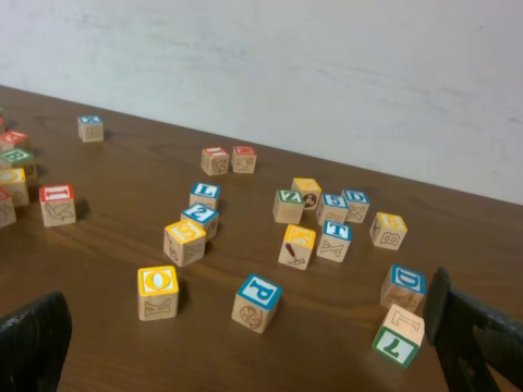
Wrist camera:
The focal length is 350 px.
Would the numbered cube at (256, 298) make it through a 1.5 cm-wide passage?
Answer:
No.
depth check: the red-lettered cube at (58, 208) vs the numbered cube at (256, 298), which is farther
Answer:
The red-lettered cube.
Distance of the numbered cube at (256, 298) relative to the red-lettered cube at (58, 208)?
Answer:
21.9 cm.
